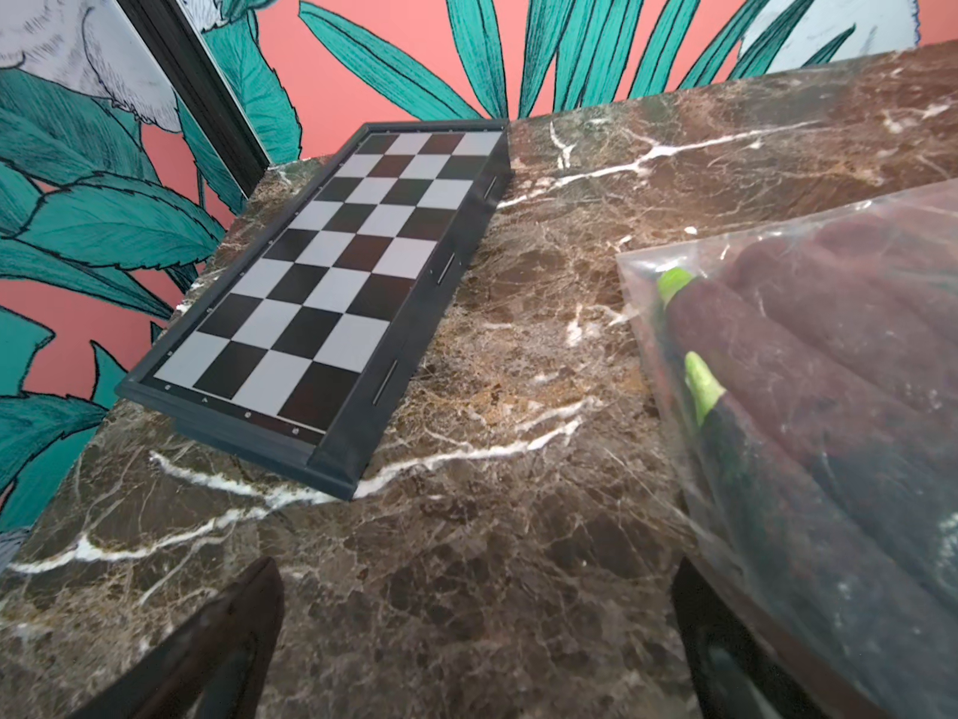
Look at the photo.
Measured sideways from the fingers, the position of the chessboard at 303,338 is 8.3 cm left.
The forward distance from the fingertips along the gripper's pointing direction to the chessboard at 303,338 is 11.4 cm.
